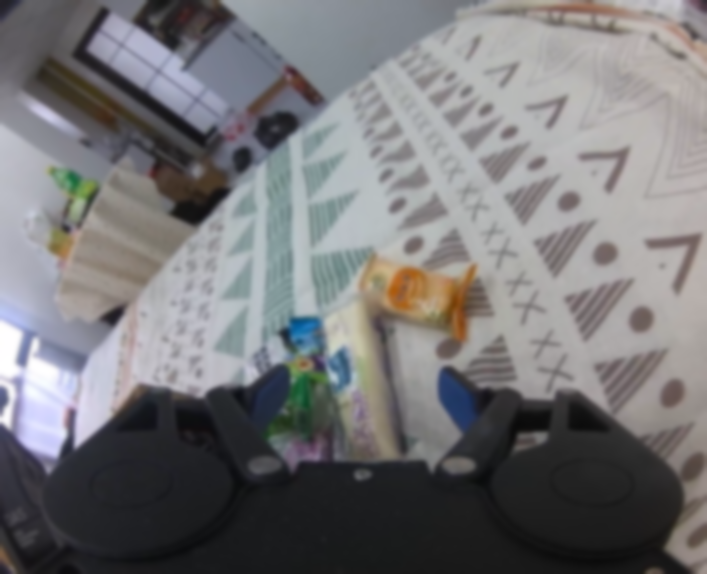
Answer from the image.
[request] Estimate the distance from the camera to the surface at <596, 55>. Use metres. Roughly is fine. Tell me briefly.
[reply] It's 0.17 m away.
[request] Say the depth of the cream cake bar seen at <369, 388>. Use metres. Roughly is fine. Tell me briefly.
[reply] Maybe 0.19 m.
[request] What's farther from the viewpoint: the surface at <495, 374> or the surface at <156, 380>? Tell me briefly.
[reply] I'd go with the surface at <156, 380>.
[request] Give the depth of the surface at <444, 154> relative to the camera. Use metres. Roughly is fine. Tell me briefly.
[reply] Around 0.27 m.
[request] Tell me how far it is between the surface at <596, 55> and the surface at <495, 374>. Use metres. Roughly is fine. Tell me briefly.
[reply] Roughly 0.27 m.
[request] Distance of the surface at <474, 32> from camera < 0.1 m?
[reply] No.
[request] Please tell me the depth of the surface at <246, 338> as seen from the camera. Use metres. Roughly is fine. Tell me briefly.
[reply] Approximately 0.35 m.
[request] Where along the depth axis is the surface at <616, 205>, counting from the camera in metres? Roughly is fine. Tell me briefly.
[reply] The surface at <616, 205> sits about 0.16 m away.
